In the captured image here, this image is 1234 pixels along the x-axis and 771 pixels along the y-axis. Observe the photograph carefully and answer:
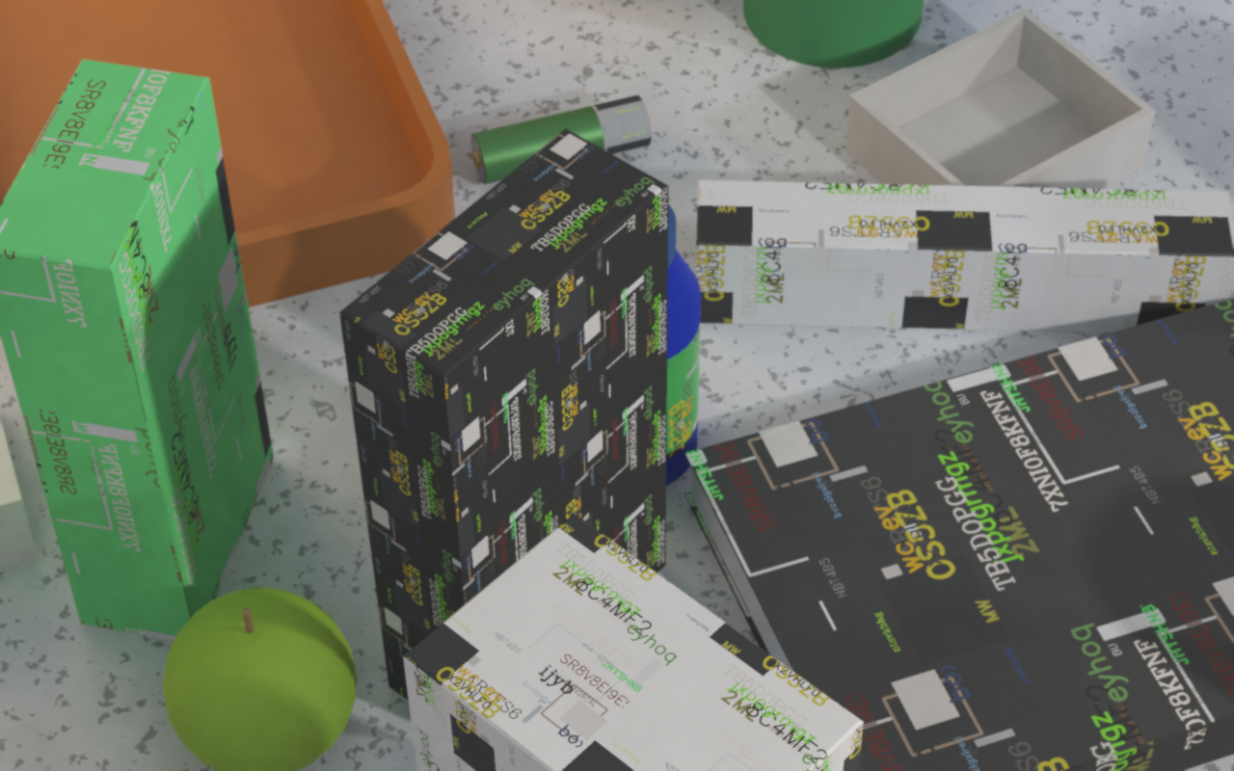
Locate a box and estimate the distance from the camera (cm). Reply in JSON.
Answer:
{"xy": [958, 255], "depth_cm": 92.5}

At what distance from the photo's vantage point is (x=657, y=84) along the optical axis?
105.0 centimetres

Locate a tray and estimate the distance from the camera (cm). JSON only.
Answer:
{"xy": [1001, 116], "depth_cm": 103.0}

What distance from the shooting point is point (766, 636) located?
0.851m

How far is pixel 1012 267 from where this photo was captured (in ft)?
3.045

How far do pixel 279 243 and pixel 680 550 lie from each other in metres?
0.196

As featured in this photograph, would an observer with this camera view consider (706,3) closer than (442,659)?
No

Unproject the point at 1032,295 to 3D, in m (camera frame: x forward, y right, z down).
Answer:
(0.939, 0.155, -0.034)

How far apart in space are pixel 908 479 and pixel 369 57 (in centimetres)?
32.4

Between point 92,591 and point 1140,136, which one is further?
point 1140,136

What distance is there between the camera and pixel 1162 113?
1.035 meters

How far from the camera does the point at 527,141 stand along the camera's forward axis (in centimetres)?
99.9

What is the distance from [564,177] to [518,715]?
17.5 cm

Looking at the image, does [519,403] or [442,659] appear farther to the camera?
[519,403]

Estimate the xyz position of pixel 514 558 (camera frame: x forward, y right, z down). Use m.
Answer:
(0.782, -0.032, 0.054)

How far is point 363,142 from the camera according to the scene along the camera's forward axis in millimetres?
1024

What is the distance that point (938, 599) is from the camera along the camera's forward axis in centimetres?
84.0

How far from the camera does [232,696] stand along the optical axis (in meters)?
0.784
